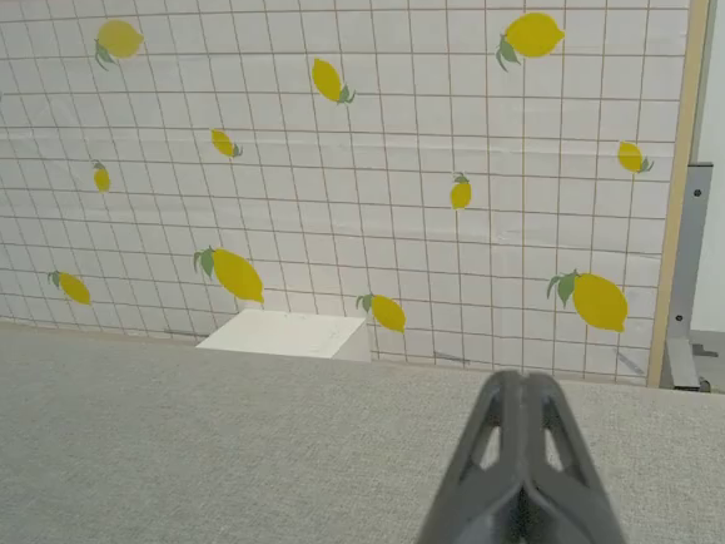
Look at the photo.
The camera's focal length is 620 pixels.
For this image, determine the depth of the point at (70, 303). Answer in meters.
about 1.267 metres
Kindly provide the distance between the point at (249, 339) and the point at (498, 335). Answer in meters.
about 0.384 metres
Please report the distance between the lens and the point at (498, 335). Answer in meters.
about 0.943 metres
